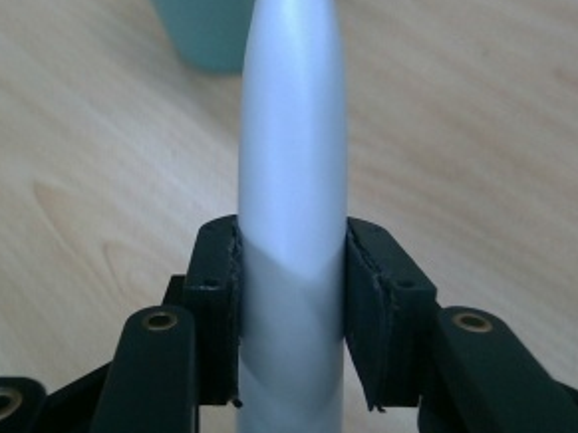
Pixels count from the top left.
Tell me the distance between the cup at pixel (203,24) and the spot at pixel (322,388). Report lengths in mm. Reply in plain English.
Straight-line distance, the cup at pixel (203,24) to the spot at pixel (322,388): 192 mm.
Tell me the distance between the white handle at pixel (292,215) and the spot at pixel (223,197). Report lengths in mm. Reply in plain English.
Straight-line distance, the white handle at pixel (292,215) to the spot at pixel (223,197): 136 mm.
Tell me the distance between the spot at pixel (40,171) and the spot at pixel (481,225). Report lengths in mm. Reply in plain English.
Straight-line distance, the spot at pixel (40,171) to the spot at pixel (481,225): 229 mm.
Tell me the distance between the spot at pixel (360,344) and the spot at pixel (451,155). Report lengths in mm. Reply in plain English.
Straight-line distance, the spot at pixel (360,344) to the spot at pixel (451,155): 166 mm.
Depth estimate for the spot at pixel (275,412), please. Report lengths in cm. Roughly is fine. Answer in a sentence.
Looking through the camera, the spot at pixel (275,412) is about 9 cm away.
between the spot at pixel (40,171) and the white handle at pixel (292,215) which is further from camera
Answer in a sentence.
Checking the spot at pixel (40,171) against the white handle at pixel (292,215), the farther from the camera turns out to be the spot at pixel (40,171).
